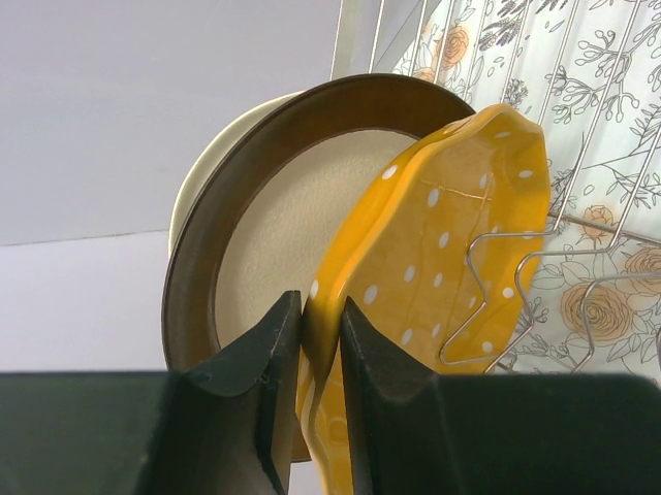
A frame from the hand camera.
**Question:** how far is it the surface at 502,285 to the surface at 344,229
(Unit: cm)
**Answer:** 15.1 cm

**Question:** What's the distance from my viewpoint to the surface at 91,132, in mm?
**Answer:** 317 mm

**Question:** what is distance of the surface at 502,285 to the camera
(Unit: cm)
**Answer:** 25.3 cm

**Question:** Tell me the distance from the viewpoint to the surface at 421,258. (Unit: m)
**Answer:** 0.199 m

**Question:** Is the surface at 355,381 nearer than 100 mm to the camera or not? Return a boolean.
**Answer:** true

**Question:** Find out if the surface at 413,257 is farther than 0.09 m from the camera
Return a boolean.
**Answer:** true

